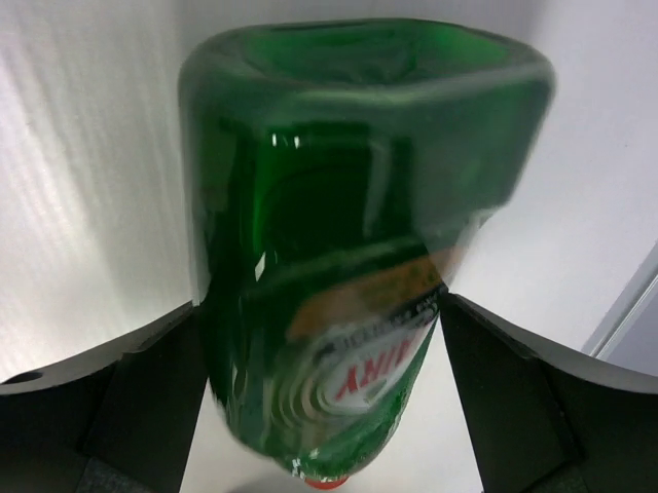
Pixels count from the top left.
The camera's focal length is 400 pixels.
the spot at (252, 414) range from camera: 11.9 cm
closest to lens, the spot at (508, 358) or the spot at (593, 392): the spot at (593, 392)
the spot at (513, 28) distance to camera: 11.1 cm
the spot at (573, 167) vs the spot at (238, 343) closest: the spot at (238, 343)
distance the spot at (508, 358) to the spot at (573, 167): 9.1 cm
